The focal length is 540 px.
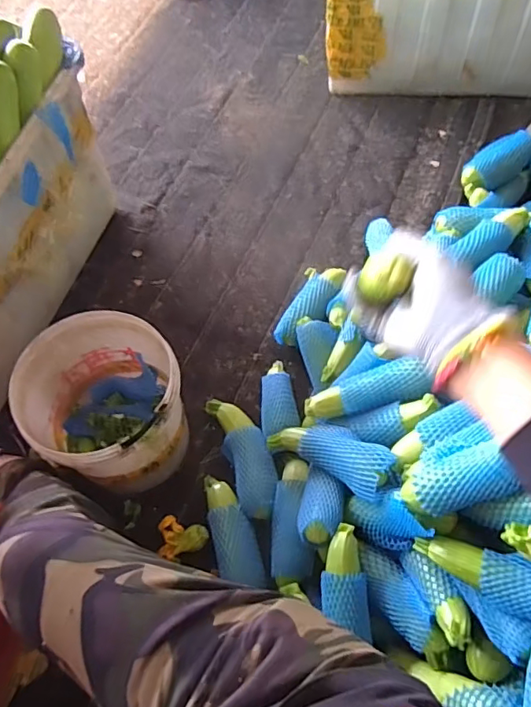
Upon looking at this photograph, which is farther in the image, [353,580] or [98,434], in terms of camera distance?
[98,434]

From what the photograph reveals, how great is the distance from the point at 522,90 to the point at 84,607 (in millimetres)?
1607

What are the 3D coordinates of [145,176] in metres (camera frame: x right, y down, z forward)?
(-0.303, -0.434, 1.427)

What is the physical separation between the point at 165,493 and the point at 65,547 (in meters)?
0.44

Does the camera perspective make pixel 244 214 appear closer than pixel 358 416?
No

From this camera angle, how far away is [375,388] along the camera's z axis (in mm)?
885

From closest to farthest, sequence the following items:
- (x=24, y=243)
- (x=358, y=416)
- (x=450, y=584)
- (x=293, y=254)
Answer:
1. (x=450, y=584)
2. (x=358, y=416)
3. (x=24, y=243)
4. (x=293, y=254)

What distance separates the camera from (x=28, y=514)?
0.61 meters

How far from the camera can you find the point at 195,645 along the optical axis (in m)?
0.48

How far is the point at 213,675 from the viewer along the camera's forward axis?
46.3cm

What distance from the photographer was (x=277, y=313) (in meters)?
1.18

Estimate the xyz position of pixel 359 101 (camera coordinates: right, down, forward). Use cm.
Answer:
(25.5, -66.6, 154.9)

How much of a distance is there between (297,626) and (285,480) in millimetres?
431

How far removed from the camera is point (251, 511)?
0.90 m

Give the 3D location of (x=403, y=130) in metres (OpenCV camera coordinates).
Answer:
(0.361, -0.564, 1.476)

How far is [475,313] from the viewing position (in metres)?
0.41

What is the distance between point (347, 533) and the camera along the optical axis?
782 mm

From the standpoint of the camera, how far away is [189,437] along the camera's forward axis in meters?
1.04

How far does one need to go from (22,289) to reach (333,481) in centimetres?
67.6

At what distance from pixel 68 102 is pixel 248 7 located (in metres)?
0.95

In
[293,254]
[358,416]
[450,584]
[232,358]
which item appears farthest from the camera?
[293,254]

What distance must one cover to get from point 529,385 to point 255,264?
3.109 feet

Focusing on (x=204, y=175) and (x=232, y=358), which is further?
(x=204, y=175)
